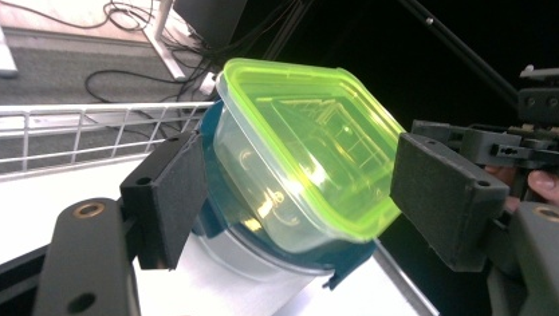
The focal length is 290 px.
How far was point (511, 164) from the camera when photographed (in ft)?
0.70

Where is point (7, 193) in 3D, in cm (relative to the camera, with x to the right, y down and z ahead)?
(-15.7, 2.1, 16.7)

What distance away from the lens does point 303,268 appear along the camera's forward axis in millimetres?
165

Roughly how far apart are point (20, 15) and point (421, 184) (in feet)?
6.20

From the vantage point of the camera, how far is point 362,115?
9.35 inches

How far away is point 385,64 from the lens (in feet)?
4.05

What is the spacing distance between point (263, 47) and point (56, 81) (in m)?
0.97

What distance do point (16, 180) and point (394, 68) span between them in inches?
50.41

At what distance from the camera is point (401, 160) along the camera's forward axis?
0.10 meters

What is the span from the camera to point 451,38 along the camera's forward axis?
41.69 inches

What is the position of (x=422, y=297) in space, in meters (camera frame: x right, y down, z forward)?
(0.307, 0.300, 0.618)

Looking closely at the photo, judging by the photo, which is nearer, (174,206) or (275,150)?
(174,206)

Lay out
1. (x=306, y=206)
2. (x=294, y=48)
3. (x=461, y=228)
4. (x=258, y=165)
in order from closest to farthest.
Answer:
(x=461, y=228), (x=306, y=206), (x=258, y=165), (x=294, y=48)

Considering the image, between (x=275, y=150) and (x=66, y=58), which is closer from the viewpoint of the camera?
(x=275, y=150)

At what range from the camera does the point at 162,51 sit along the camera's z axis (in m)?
1.76

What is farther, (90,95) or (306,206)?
(90,95)

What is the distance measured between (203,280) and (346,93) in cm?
18.0

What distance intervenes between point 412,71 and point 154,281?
1244 millimetres

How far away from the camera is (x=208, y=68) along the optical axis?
184.2 cm

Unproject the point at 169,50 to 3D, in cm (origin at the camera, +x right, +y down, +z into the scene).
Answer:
(-68.8, -67.5, 181.5)

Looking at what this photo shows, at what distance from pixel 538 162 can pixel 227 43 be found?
1829mm

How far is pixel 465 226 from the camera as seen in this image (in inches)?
2.94

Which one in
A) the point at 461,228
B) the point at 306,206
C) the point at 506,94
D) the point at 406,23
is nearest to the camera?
the point at 461,228
